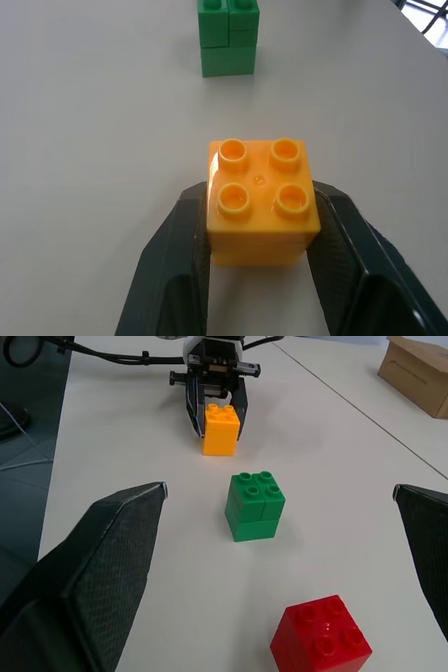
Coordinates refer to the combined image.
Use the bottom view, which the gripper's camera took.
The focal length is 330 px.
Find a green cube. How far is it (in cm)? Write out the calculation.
Position in the image: (254, 504)
Endpoints: (252, 473), (257, 539)
Size in the image = √((257 − 252)² + (539 − 473)²) = 66 px
Real size ≈ 4.7 cm
Distance = focal length × real size ÷ size in the image = 330 × 4.7 ÷ 66 = 23.5 cm
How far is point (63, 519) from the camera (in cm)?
21.6
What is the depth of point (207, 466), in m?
0.30
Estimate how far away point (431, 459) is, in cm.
40.9
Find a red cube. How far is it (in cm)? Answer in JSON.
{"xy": [321, 638], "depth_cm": 14.2}
